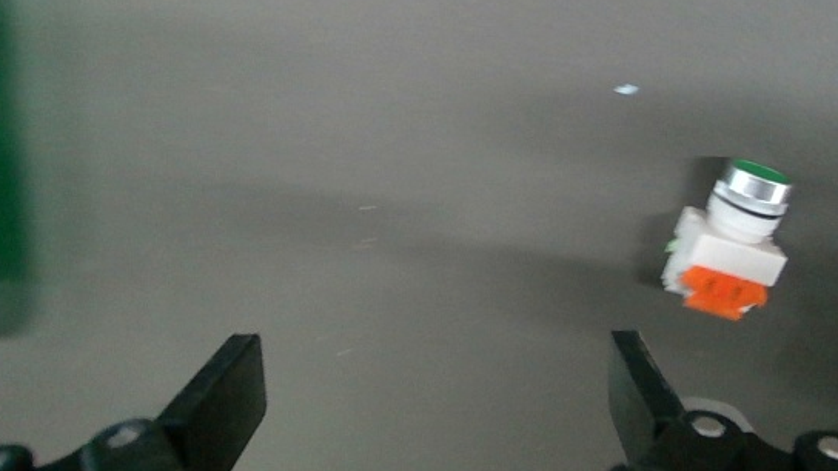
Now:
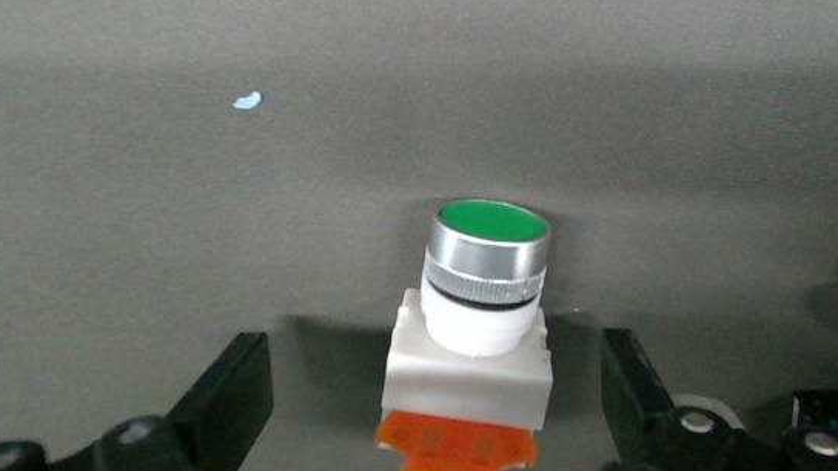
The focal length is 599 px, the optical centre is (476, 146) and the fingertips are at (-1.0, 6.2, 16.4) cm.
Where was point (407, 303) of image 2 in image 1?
[691, 213]
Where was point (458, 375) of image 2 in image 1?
[729, 249]
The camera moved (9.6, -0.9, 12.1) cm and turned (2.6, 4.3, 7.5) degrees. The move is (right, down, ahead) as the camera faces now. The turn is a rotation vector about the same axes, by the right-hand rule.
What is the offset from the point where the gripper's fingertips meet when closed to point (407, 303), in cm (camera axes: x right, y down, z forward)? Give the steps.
Match in image 1: (691, 213)
Lens distortion: small
Corrected for the turn = (691, 213) rotated by (-2.6, -4.3, -7.5) degrees = (651, 213)
Parallax in x = 651 - 407 = 244 px
Pixels from centre = 651 - 476 = 175 px
Depth = (focal length * move right - pixels from centre * move ahead) / parallax = (599 * 9.6 - 175 * 12.1) / 244 = (5750.4 - 2117.5) / 244 = 3632.9 / 244 = 14.9 cm
Right of the camera = (x - centre x) * depth / focal length = (407 - 476) * 14.9 / 599 = -1.7 cm
Down from the camera = (y - centre y) * depth / focal length = (303 - 146) * 14.9 / 599 = 3.9 cm
From the fingertips = (right, down, depth) - fingertips = (-1.7, 3.9, 14.9) - (-1.0, 6.2, 16.4) = (-0.7, -2.3, -1.5) cm
Is that point where the fingertips would close? no
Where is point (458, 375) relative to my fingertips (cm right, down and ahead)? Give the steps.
Match in image 1: (729, 249)
Lens distortion: small
Corrected for the turn = (729, 249) rotated by (-2.6, -4.3, -7.5) degrees = (692, 243)
Parallax in x = 692 - 458 = 234 px
Pixels from centre = 692 - 476 = 216 px
Depth = (focal length * move right - pixels from centre * move ahead) / parallax = (599 * 9.6 - 216 * 12.1) / 234 = (5750.4 - 2613.6) / 234 = 3136.8 / 234 = 13.4 cm
Right of the camera = (x - centre x) * depth / focal length = (458 - 476) * 13.4 / 599 = -0.4 cm
Down from the camera = (y - centre y) * depth / focal length = (375 - 146) * 13.4 / 599 = 5.1 cm
From the fingertips = (right, down, depth) - fingertips = (-0.4, 5.1, 13.4) - (-1.0, 6.2, 16.4) = (0.6, -1.1, -3.0) cm
Is that point where the fingertips would close? maybe
